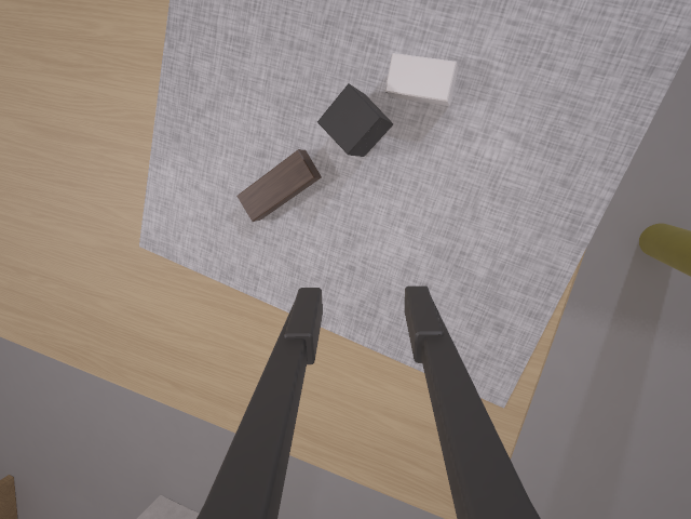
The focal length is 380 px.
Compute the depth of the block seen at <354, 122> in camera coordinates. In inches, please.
11.4 in

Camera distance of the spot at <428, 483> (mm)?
394 mm

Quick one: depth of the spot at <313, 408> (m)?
0.421 m

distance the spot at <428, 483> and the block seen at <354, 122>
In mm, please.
363 mm

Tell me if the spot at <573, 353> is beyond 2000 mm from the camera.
no

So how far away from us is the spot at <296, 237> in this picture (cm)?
38.0 cm

